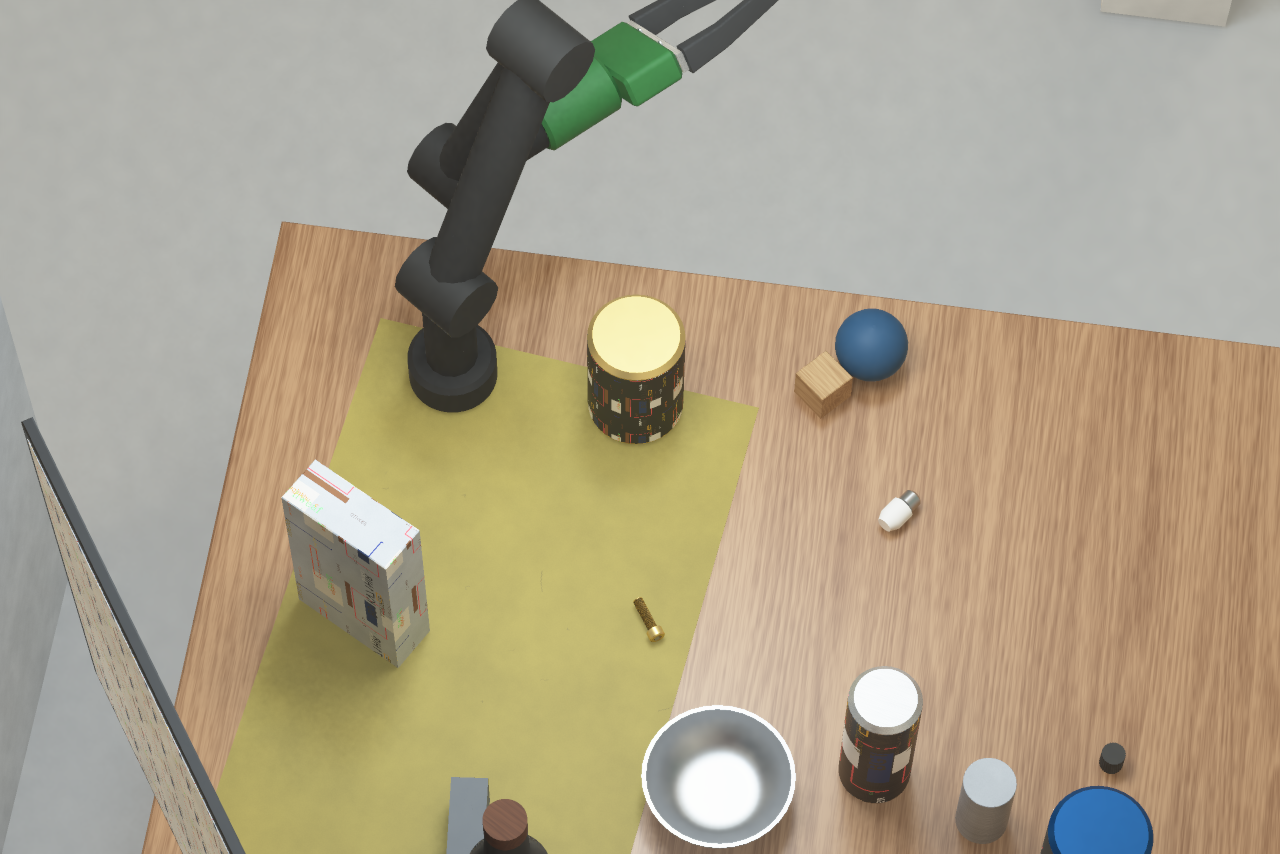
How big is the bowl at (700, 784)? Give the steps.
Physical span ≈ 10.9 cm
Edges: (652, 809), (785, 743)
Span in pixels = √((785 - 652)² + (809 - 743)²) = 148 px
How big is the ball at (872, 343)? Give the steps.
Physical span ≈ 5.5 cm
Edges: (846, 370), (897, 319)
Span in pixels = √((897 - 846)² + (370 - 319)²) = 72 px
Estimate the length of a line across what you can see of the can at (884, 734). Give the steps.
Physical span ≈ 5.2 cm
Edges: (843, 729), (916, 739)
Span in pixels = √((916 - 843)² + (739 - 729)²) = 74 px
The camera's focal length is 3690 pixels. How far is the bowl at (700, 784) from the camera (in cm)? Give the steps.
Depth = focal length × physical span / span in pixels = 3690 × 10.9 / 148 = 271.8 cm
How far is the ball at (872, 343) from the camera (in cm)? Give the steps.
Depth = focal length × physical span / span in pixels = 3690 × 5.5 / 72 = 281.9 cm
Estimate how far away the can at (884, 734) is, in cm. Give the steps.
Depth = focal length × physical span / span in pixels = 3690 × 5.2 / 74 = 259.3 cm
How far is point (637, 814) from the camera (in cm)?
270.4
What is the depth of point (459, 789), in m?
2.668
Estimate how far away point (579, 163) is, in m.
3.790
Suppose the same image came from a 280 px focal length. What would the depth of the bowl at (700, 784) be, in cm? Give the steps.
Depth = focal length × physical span / span in pixels = 280 × 10.9 / 148 = 20.6 cm
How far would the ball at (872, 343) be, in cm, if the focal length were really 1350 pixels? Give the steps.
Depth = focal length × physical span / span in pixels = 1350 × 5.5 / 72 = 103.1 cm
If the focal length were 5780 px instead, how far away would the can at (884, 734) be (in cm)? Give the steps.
Depth = focal length × physical span / span in pixels = 5780 × 5.2 / 74 = 406.2 cm
